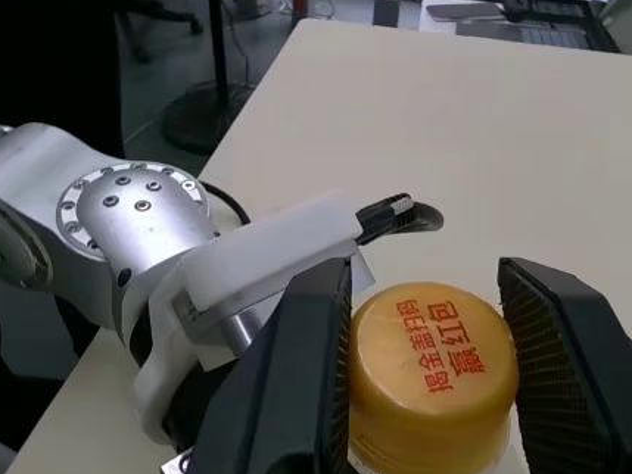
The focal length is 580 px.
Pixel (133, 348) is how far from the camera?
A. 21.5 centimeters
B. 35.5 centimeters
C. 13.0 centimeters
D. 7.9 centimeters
A. 21.5 centimeters
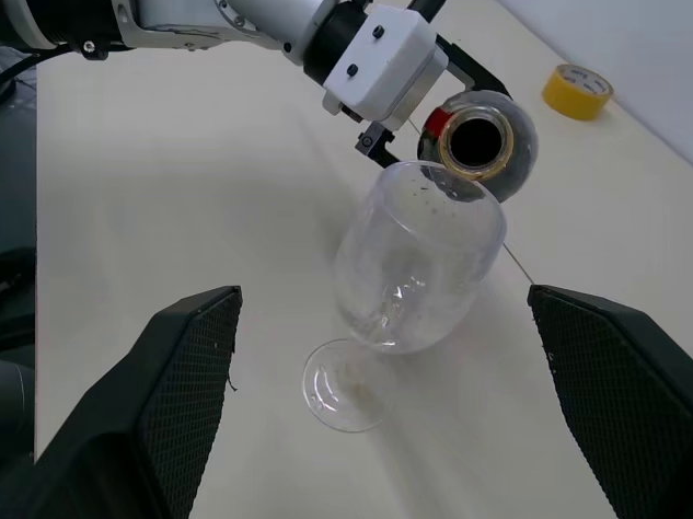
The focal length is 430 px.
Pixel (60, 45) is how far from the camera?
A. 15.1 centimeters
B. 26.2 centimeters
B. 26.2 centimeters
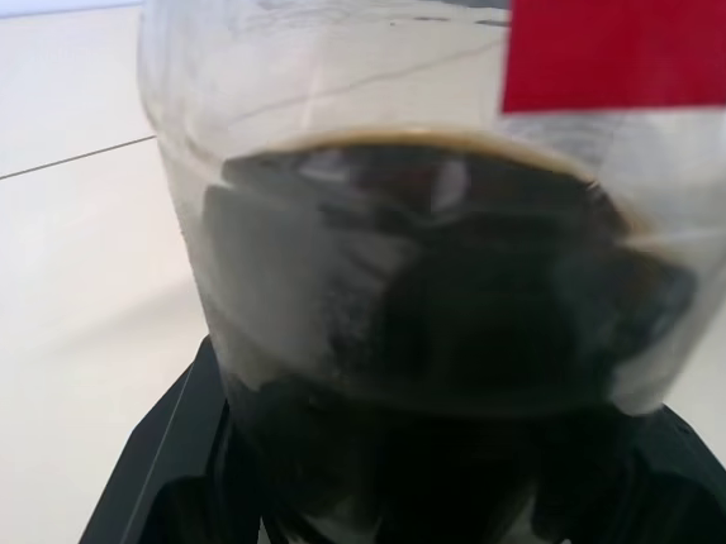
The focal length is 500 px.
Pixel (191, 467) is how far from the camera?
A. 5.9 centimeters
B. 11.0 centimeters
A. 5.9 centimeters
